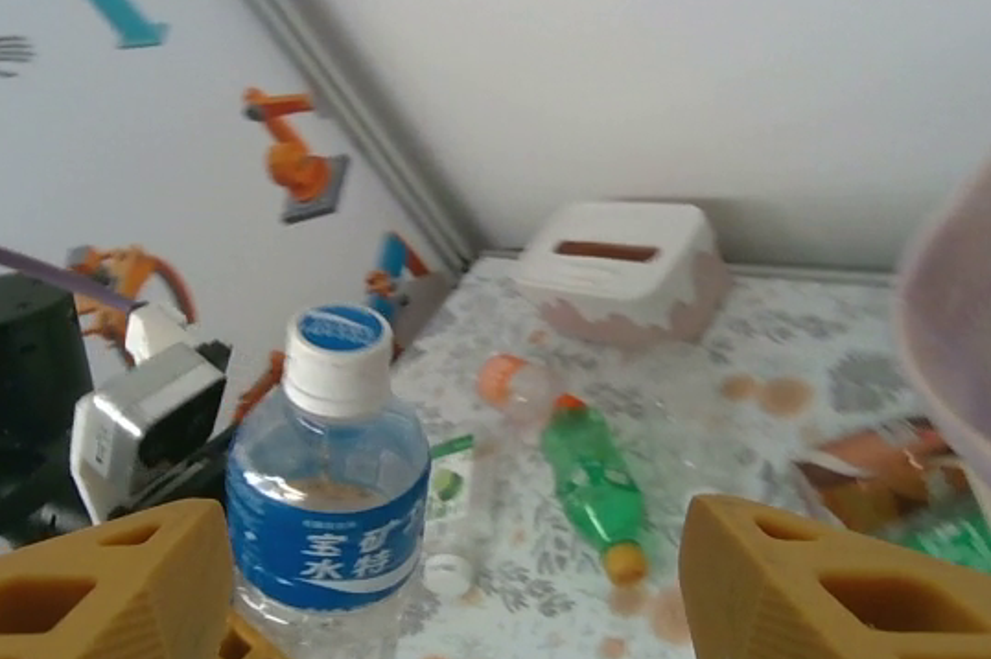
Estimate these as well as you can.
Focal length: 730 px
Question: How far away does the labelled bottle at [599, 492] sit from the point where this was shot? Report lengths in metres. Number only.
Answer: 0.545

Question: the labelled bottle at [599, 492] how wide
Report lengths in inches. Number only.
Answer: 2.3

